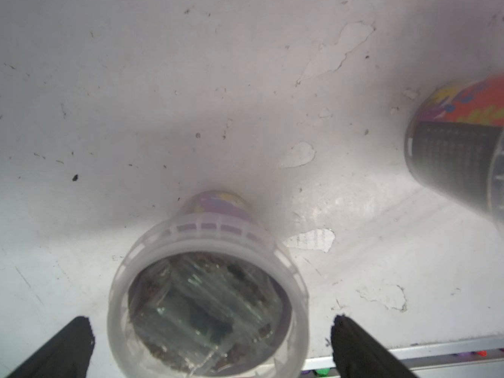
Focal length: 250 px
Please estimate the fingertips' distance from the seed container at column 208, row 308. Roughly is fine.
Answer: 14 millimetres.
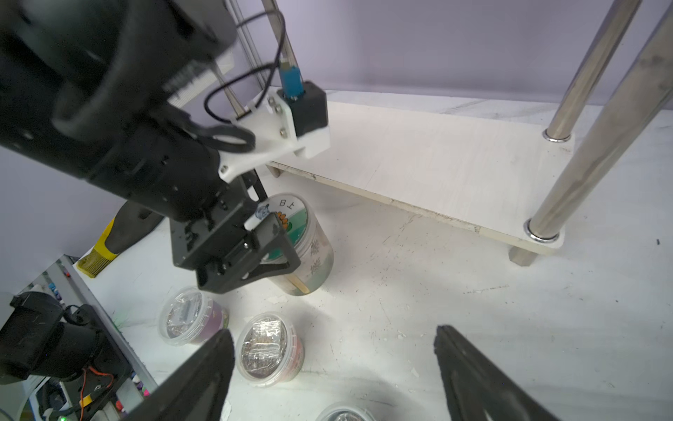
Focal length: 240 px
Please estimate the fingertips' distance from the jar at column 310, row 251. Roughly is fine.
Answer: 150 millimetres.
